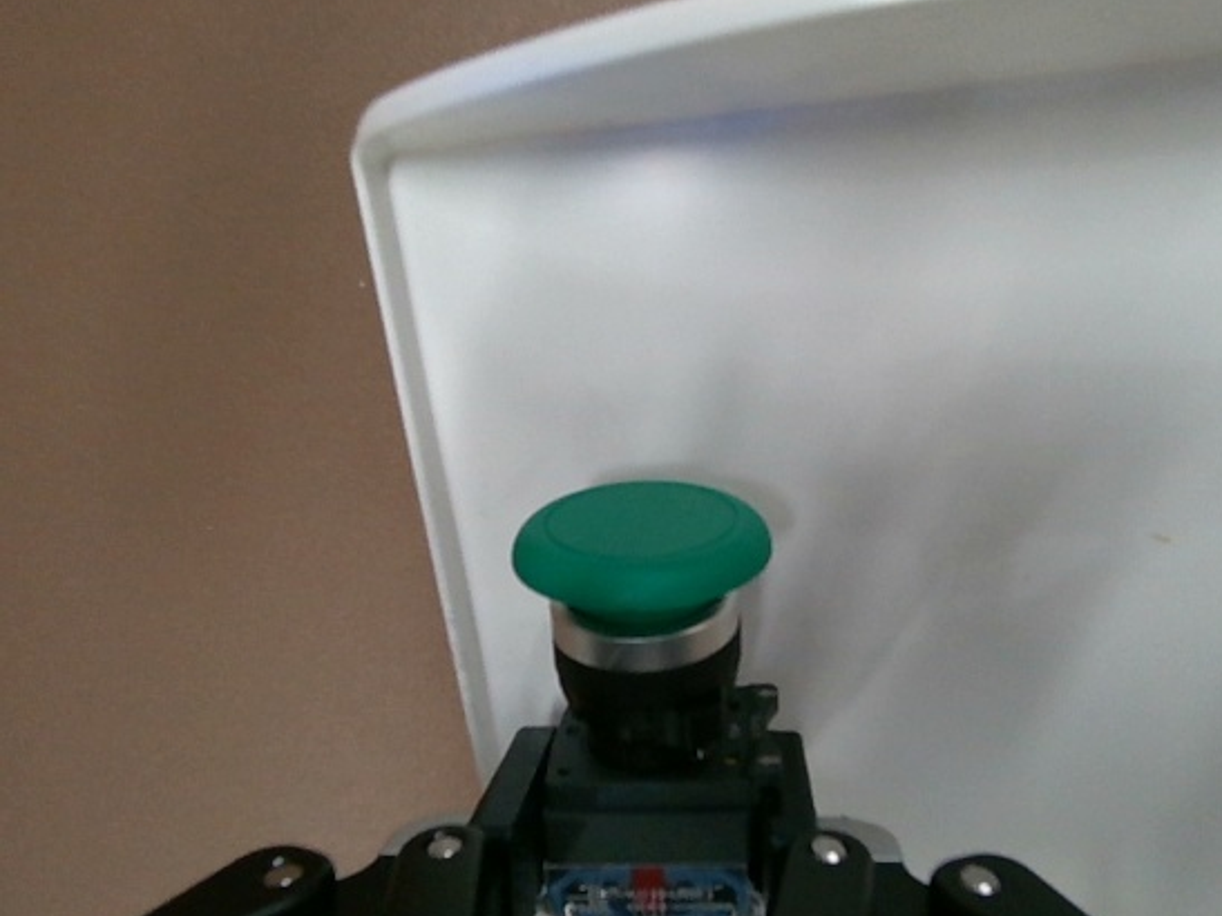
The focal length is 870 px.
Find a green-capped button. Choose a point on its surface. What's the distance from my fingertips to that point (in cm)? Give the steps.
Where the fingertips would meet: pixel (663, 782), depth ≈ 16.4 cm
Green-capped button: pixel (637, 555), depth ≈ 13.4 cm
Ahead = object depth − fingertip depth = 13.4 − 16.4 = -3.0 cm
Right of the fingertips ≈ -0.2 cm
Down from the fingertips ≈ -4.6 cm
Distance = √(ahead² + right² + down²) = √((-3.0)² + (-0.2)² + (-4.6)²) = 5.5 cm
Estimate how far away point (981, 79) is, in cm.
14.9
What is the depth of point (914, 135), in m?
0.156
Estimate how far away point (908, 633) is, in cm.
18.0
